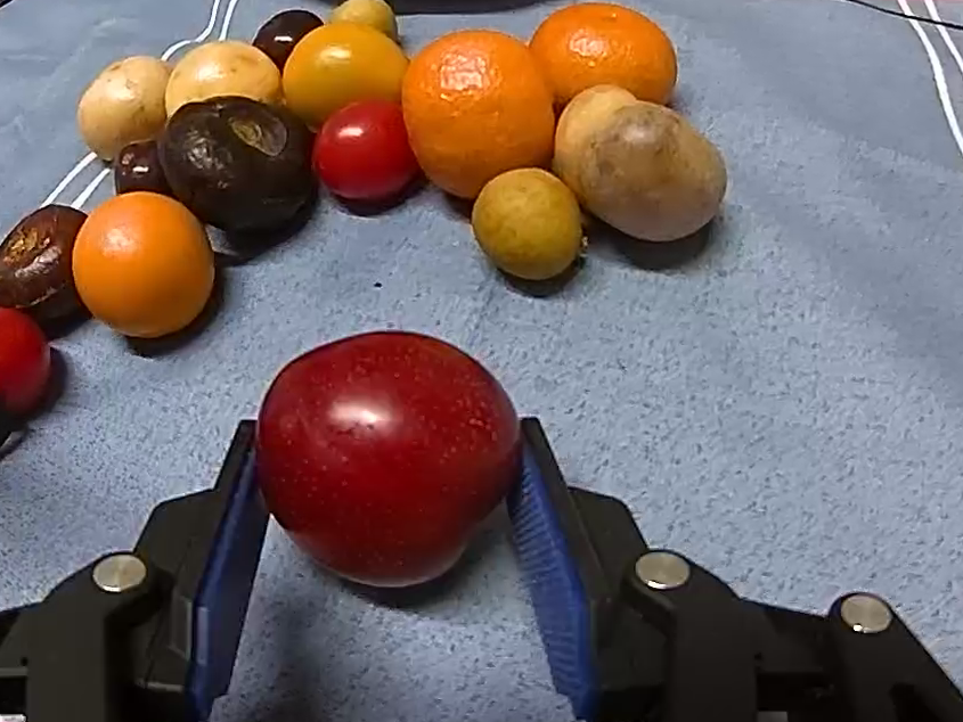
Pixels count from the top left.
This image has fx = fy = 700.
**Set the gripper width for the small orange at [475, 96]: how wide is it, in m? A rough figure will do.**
~0.04 m.

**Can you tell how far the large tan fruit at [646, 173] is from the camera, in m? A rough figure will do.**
~0.15 m.

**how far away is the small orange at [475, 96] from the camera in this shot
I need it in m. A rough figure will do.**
~0.17 m.

